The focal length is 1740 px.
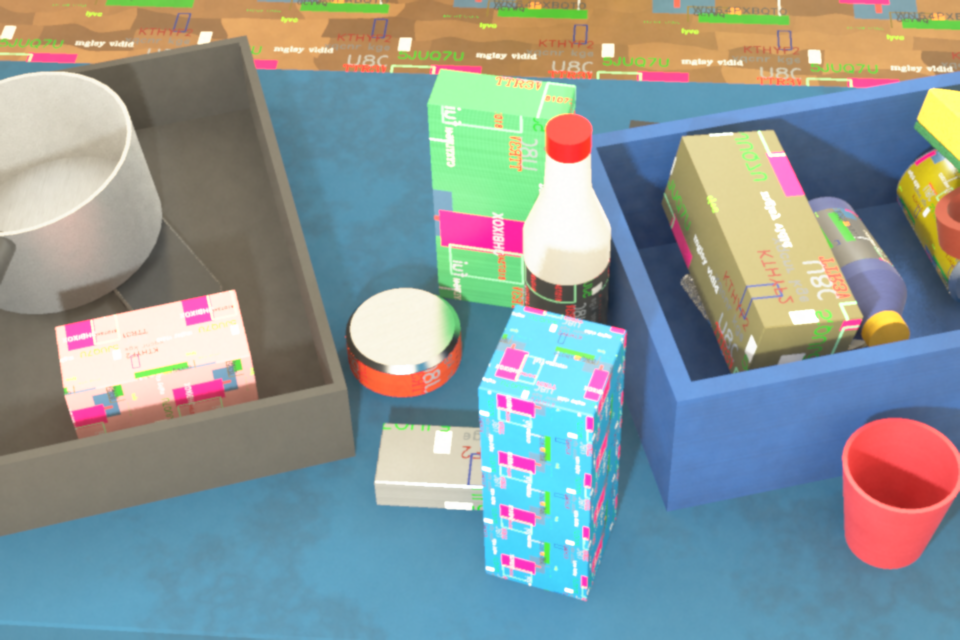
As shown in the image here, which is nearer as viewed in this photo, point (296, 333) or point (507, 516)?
point (507, 516)

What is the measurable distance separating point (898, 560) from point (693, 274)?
25.1 centimetres

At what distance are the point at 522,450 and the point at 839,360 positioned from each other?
229mm

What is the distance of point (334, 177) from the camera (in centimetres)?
144.5

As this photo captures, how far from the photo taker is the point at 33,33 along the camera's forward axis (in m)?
2.915

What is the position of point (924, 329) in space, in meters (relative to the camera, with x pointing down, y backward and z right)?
(0.007, -1.312, 0.335)

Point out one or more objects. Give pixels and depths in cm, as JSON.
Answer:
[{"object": "box", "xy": [429, 467], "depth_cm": 120.6}]

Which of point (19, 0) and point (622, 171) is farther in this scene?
point (19, 0)

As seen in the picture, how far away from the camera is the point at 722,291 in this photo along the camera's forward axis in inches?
47.83

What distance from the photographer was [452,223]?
4.221ft

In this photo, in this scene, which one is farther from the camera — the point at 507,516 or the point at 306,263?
the point at 306,263

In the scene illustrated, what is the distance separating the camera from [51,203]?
140.6cm

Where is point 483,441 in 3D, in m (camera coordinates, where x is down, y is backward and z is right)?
(0.075, -1.070, 0.002)

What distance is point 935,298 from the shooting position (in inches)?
52.48

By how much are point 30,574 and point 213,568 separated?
12.5 centimetres

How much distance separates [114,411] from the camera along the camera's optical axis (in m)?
1.216

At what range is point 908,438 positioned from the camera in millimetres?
1163

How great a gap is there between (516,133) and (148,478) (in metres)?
0.349
